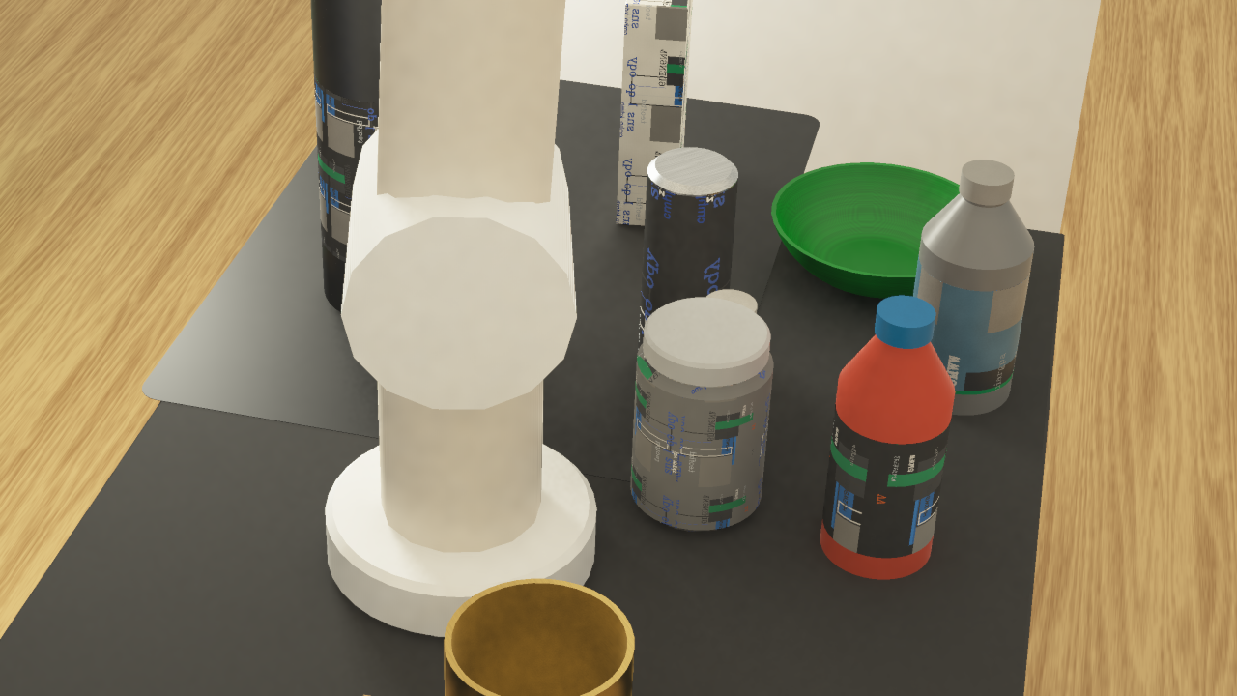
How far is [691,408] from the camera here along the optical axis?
3.766 feet

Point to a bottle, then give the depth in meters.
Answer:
[888,447], 1.125 meters

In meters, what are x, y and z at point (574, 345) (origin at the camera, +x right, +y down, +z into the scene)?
(-0.027, -0.001, 1.347)

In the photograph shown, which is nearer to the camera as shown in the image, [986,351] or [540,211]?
[540,211]

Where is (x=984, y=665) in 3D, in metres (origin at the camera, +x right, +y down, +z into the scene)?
(0.188, 0.163, 1.121)

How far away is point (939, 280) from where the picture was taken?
1260mm

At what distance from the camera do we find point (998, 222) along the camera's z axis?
1.245m

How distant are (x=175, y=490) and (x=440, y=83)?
0.353 m

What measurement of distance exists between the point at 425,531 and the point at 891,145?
2.758 ft

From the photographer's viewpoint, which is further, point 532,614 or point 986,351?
point 986,351

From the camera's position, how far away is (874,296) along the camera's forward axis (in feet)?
4.537

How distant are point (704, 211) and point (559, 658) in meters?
0.371

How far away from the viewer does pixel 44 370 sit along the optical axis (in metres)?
2.658

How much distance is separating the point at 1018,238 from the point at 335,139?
405mm

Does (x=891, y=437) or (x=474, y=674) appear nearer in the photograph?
(x=474, y=674)

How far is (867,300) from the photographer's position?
140.3 cm

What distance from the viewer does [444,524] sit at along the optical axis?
1.115m

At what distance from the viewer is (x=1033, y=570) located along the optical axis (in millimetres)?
1187
